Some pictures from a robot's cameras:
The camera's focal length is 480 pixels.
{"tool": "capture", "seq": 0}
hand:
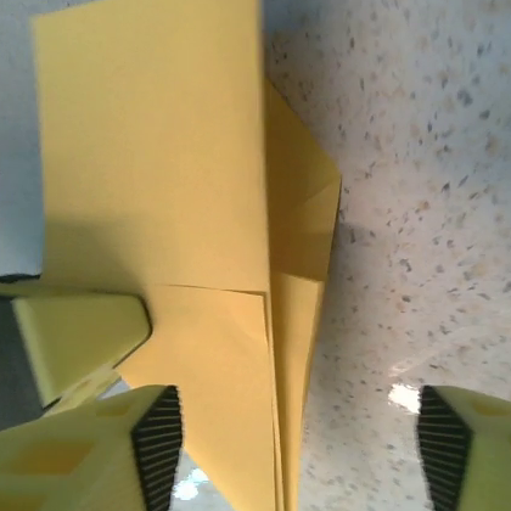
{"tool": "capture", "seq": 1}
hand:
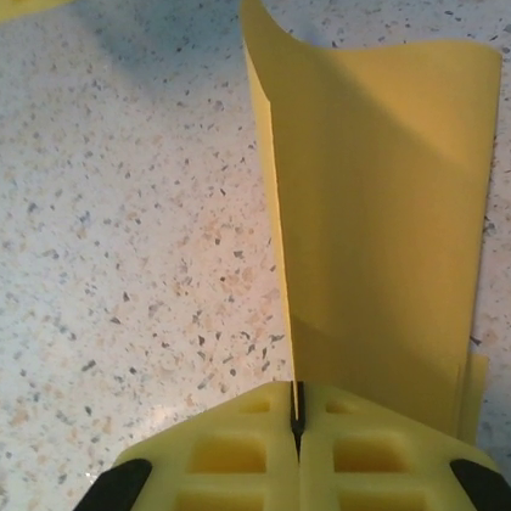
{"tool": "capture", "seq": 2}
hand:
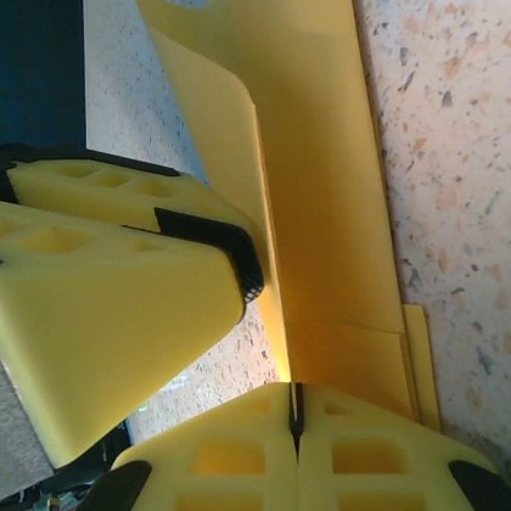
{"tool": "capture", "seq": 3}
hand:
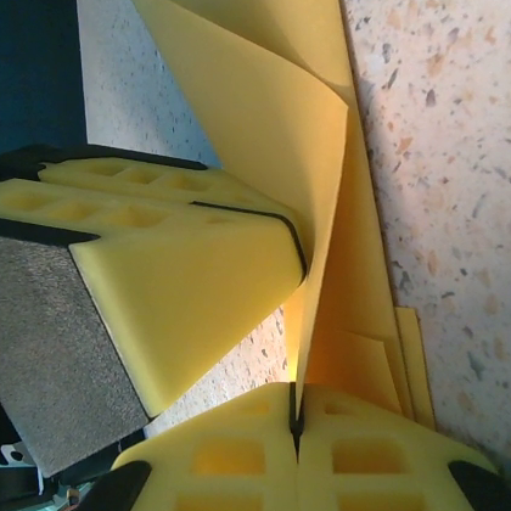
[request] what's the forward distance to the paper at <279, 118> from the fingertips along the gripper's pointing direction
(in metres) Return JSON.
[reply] {"answer_m": 0.028}
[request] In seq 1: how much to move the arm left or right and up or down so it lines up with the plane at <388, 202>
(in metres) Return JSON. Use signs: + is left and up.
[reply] {"left_m": -0.025, "up_m": 0.022}
